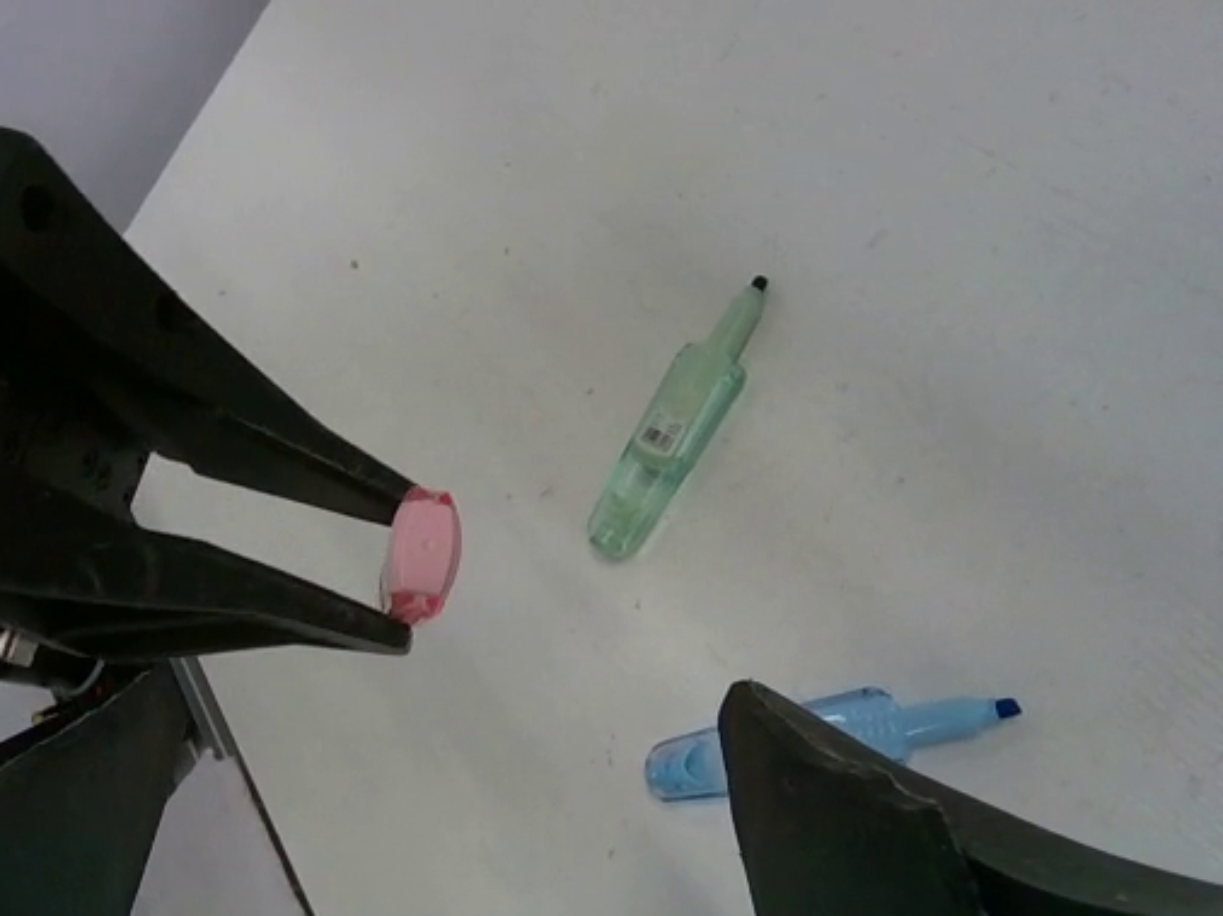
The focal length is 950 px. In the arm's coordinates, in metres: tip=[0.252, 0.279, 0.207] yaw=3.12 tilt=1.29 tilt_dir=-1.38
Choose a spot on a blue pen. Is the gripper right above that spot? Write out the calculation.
Blue pen: pixel (685, 767)
Going straight down, the gripper lands at: (837, 810)
Gap right in the picture ≈ -0.045 m
Gap up in the picture ≈ 0.016 m
Picture right, in the arm's axes = (cos(yaw), sin(yaw)) = (cos(3.12), sin(3.12)) = (-1.000, 0.022)
Picture up, in the arm's axes = (-sin(yaw), cos(yaw)) = (-0.022, -1.000)
Move = gap right × picture right + gap up × picture up = -0.045 × (-1.000, 0.022) + 0.016 × (-0.022, -1.000) = (0.045, -0.017) m
New position = tip + move = (0.252, 0.279) + (0.045, -0.017) = (0.297, 0.262) m
Length of the move = √(0.045² + (-0.017)²) = 0.048 m
Lined up (within 0.02 m)? 0.048 ≥ 0.02, so no
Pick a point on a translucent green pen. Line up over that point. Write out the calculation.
Translucent green pen: pixel (706, 375)
Going straight down, the gripper lands at: (837, 810)
Gap right in the picture ≈ -0.023 m
Gap up in the picture ≈ 0.154 m
Picture right, in the arm's axes = (cos(yaw), sin(yaw)) = (cos(3.12), sin(3.12)) = (-1.000, 0.022)
Picture up, in the arm's axes = (-sin(yaw), cos(yaw)) = (-0.022, -1.000)
Move = gap right × picture right + gap up × picture up = -0.023 × (-1.000, 0.022) + 0.154 × (-0.022, -1.000) = (0.020, -0.155) m
New position = tip + move = (0.252, 0.279) + (0.020, -0.155) = (0.272, 0.124) m
Length of the move = √(0.020² + (-0.155)²) = 0.156 m
Lined up before the move (within 0.02 m)? 0.156 ≥ 0.02, so no
